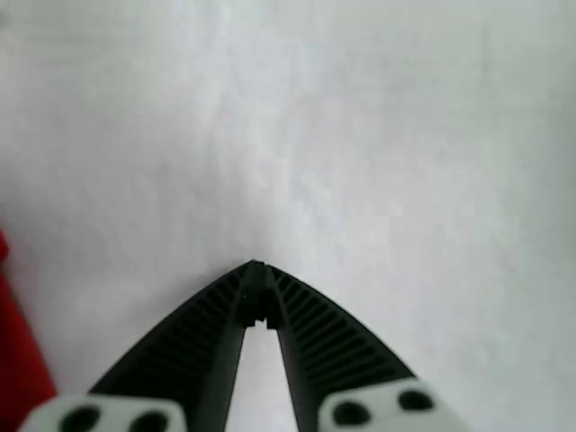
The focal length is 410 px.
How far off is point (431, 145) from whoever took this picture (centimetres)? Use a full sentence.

The camera sees point (431, 145) at a depth of 12.2 centimetres.

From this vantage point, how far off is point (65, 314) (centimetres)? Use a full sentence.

In camera coordinates, point (65, 314) has a depth of 14.2 centimetres.

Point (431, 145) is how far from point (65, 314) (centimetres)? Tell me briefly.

Straight-line distance, point (65, 314) to point (431, 145): 13.4 centimetres.

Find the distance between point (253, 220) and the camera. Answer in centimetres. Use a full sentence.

Along the camera's viewing axis, point (253, 220) is 13.1 centimetres out.

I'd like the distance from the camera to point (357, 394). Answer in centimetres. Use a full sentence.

The depth of point (357, 394) is 7.7 centimetres.

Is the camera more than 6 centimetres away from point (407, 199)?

yes

